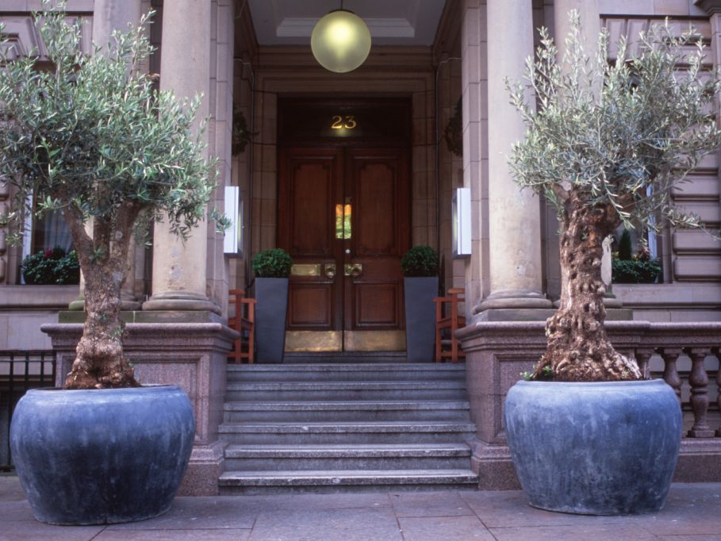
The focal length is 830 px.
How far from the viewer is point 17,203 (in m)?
6.43

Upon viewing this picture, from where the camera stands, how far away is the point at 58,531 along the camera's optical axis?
19.4 ft

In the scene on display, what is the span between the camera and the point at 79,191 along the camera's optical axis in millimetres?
6363

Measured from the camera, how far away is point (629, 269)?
36.5 ft

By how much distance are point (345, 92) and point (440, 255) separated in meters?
3.24

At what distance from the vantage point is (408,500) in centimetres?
719

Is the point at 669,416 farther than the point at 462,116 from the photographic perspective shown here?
No

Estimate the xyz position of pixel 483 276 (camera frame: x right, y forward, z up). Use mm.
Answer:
(1385, 9310, -67)

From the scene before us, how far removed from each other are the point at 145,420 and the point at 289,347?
23.2ft

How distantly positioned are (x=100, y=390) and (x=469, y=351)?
4.13 m

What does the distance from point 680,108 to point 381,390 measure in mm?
4430

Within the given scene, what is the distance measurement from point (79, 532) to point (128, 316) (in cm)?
275

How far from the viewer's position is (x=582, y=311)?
6767 mm

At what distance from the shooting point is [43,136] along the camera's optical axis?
245 inches

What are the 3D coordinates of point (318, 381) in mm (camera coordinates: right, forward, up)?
(-494, 9727, -1311)

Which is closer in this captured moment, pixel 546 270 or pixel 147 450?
pixel 147 450

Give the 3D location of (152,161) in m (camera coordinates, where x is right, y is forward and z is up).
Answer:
(-1.60, 6.36, 0.84)

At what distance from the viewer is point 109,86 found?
6479 millimetres

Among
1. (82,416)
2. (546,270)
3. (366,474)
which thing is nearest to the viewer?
(82,416)

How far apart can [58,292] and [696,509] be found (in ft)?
26.2

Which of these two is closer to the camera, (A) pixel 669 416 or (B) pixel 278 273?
(A) pixel 669 416

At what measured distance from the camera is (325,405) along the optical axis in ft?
29.0

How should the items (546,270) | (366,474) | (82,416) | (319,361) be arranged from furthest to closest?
(319,361)
(546,270)
(366,474)
(82,416)
